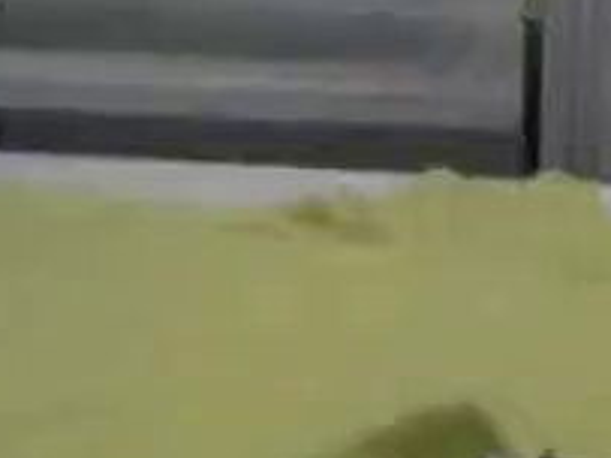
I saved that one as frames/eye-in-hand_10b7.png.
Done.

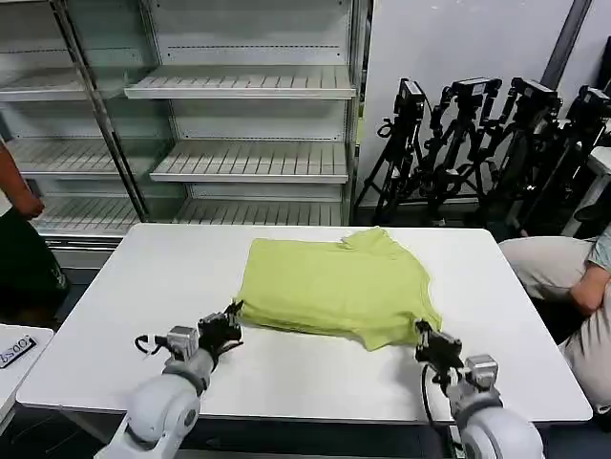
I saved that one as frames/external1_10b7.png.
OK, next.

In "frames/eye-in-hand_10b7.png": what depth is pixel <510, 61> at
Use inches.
around 46.7 in
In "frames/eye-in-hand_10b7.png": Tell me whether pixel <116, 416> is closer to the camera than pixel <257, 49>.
yes
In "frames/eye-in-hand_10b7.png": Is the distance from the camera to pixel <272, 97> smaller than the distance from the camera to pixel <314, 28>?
yes
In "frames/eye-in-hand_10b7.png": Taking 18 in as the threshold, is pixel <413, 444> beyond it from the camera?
no
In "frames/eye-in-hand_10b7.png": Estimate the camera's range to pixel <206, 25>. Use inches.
around 57.0 in
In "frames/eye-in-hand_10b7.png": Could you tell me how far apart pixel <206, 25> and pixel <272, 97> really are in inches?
around 14.5 in
